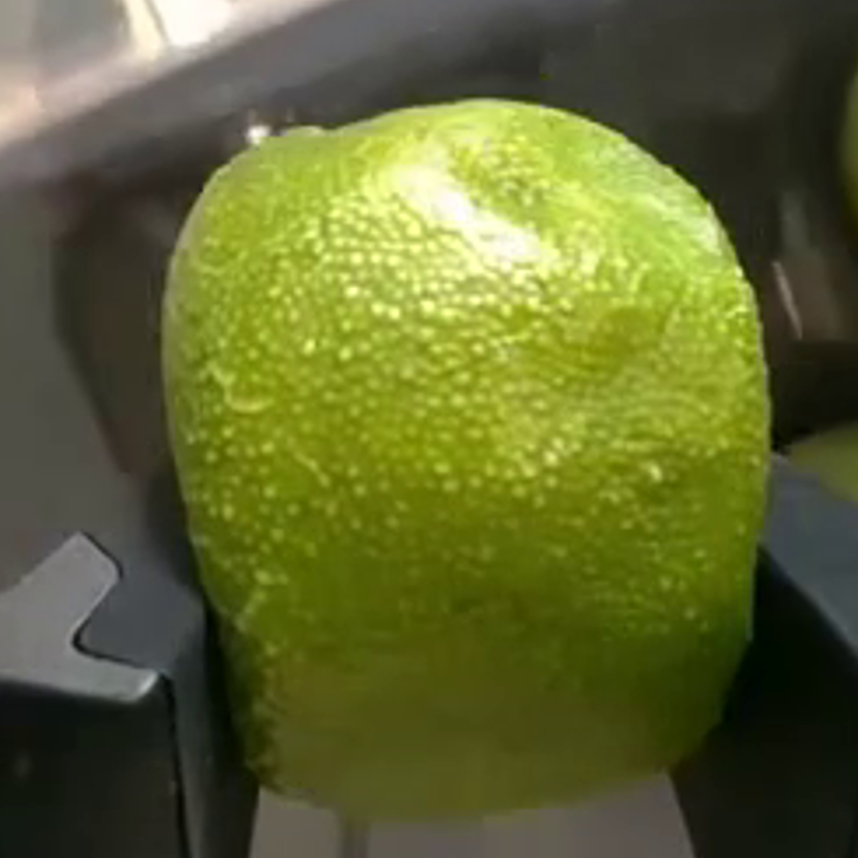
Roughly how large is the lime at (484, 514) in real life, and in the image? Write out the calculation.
True span ≈ 4.9 cm
Opposite edges: (422, 106), (529, 805)
Span in the image = √((529 - 422)² + (805 - 106)²) = 707 px
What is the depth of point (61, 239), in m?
0.19
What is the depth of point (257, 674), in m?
0.07
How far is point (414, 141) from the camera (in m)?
0.08
